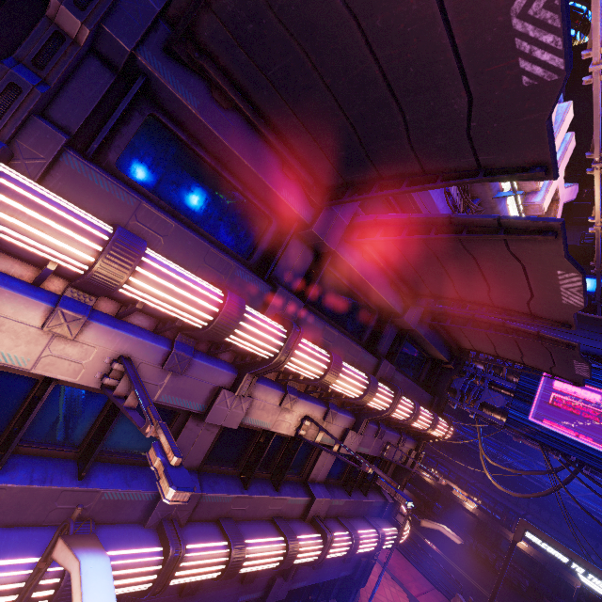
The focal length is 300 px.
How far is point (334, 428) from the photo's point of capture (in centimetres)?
915

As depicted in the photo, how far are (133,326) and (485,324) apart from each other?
9645 mm

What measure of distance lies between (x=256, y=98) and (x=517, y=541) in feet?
63.4

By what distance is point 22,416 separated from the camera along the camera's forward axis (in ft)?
15.7

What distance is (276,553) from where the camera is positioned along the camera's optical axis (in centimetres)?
741

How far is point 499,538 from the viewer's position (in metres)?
31.0

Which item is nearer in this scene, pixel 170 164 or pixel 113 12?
pixel 113 12

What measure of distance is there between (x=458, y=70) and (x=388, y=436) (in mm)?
11214

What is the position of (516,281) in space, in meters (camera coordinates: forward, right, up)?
(6.44, 4.62, 0.41)

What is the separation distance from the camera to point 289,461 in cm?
928

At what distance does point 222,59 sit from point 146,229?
2897 mm

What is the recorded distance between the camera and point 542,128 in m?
3.33

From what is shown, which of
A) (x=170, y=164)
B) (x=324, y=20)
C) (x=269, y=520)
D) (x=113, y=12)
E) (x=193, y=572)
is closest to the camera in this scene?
(x=324, y=20)

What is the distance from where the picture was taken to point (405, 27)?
3139mm

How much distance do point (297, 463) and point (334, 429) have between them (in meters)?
1.72

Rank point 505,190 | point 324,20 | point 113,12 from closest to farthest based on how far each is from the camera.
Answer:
point 324,20 → point 113,12 → point 505,190

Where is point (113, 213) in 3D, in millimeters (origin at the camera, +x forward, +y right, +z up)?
(4555, -2840, 1331)

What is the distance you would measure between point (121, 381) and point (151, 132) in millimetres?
4202

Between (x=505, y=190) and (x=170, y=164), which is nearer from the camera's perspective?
(x=170, y=164)

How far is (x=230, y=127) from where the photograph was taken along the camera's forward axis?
17.5 ft

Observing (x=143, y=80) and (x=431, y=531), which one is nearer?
(x=143, y=80)

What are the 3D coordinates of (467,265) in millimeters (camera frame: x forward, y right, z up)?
(6891, 3801, 807)

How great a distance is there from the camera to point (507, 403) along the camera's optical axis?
16.8 meters
